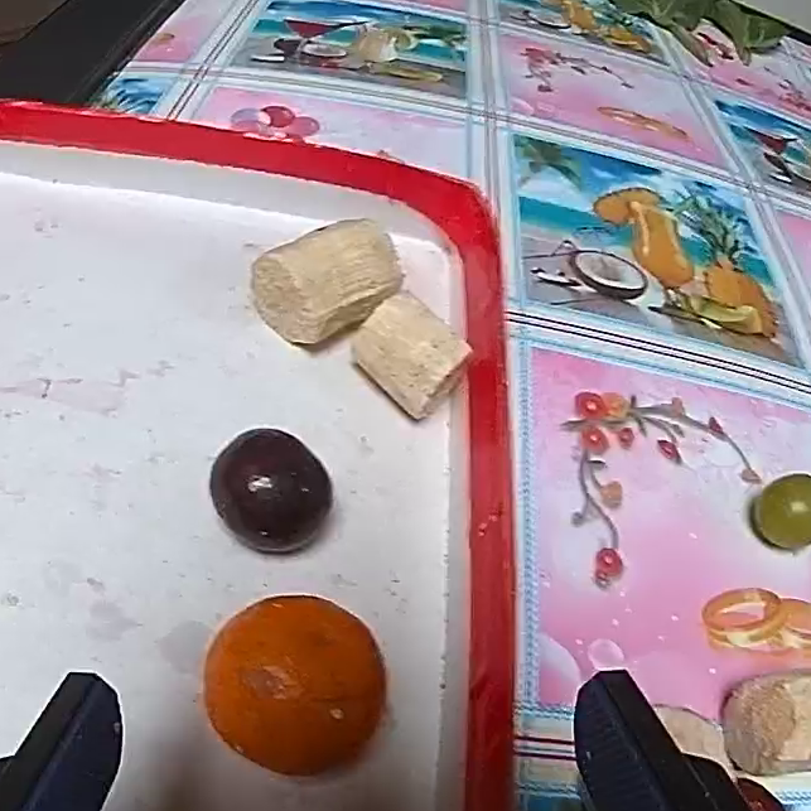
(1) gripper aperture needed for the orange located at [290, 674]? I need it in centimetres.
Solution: 3.5
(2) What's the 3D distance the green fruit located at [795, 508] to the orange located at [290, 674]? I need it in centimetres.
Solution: 16.5
